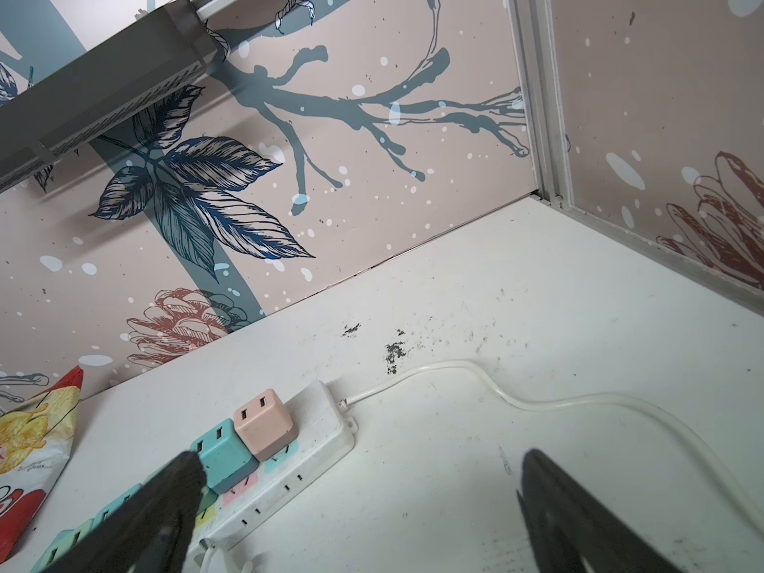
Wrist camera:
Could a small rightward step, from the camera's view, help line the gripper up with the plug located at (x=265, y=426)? no
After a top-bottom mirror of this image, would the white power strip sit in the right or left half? left
